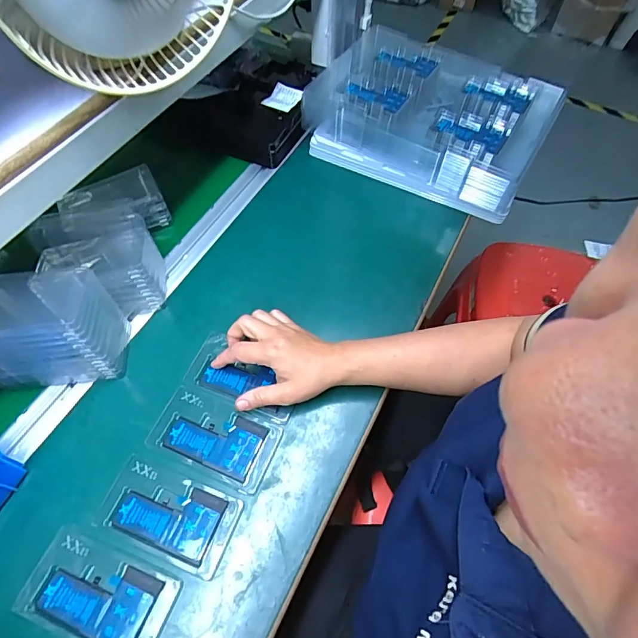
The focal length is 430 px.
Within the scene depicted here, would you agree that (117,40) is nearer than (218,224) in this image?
Yes

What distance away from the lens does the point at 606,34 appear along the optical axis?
6.025 ft

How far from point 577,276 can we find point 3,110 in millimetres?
960

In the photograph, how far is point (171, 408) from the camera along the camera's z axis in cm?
47.3

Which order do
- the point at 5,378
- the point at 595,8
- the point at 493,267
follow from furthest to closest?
the point at 595,8, the point at 493,267, the point at 5,378

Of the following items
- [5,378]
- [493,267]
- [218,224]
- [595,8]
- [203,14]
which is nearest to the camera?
[203,14]

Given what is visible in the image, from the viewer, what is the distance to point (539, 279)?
2.919ft

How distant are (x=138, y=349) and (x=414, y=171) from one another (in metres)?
0.447

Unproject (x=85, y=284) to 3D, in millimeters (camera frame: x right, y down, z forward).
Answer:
(-245, -36, 453)

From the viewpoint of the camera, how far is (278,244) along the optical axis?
608 millimetres

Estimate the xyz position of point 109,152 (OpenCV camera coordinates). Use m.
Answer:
(-0.209, -0.166, 0.430)

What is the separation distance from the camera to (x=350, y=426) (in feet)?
1.550

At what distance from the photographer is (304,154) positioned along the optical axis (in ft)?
2.219

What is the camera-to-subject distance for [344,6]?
0.778m

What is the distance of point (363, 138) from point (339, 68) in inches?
4.46

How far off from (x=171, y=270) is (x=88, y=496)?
0.932ft

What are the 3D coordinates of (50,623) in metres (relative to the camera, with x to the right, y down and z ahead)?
(-0.232, 0.263, 0.372)

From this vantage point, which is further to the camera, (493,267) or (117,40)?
(493,267)

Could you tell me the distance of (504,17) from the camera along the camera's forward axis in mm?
1943

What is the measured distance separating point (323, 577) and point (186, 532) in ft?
0.821

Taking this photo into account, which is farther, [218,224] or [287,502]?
[218,224]

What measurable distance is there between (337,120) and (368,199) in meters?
0.124

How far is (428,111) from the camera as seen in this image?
68.7 cm
